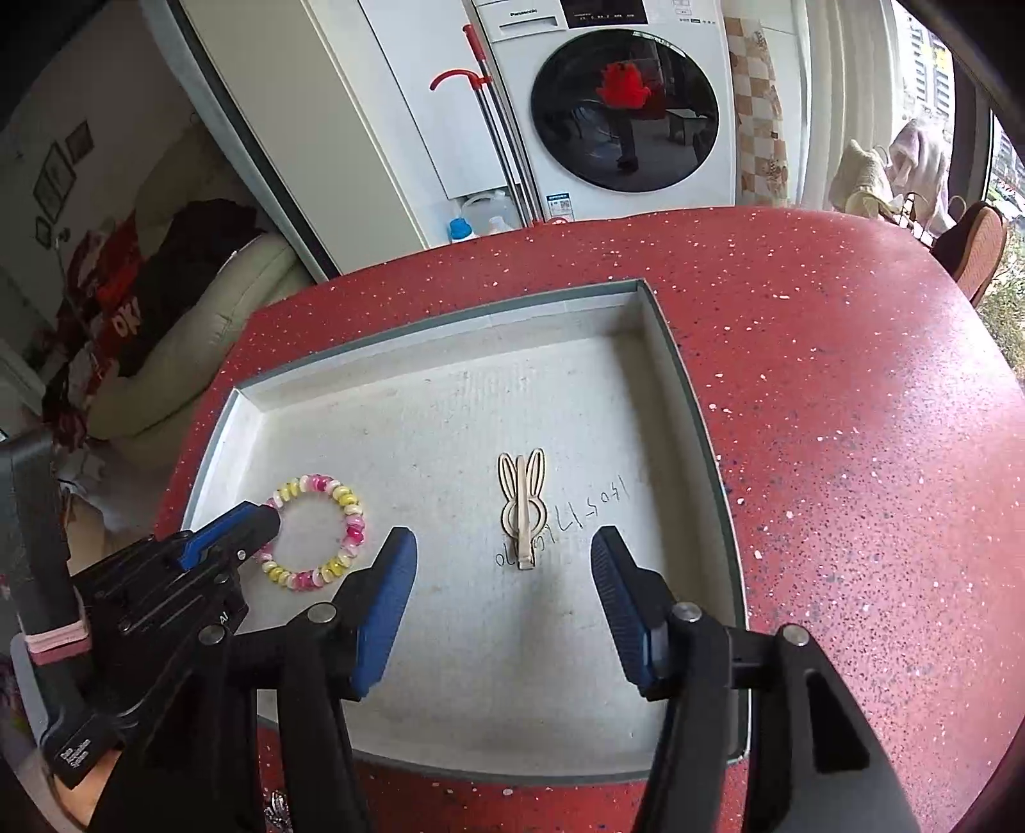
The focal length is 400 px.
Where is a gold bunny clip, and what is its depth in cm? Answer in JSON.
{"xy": [521, 481], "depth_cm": 17.6}
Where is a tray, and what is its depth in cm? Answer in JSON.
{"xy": [503, 681], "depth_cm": 13.2}
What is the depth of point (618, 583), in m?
0.091
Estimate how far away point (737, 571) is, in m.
0.103
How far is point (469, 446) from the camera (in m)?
0.195
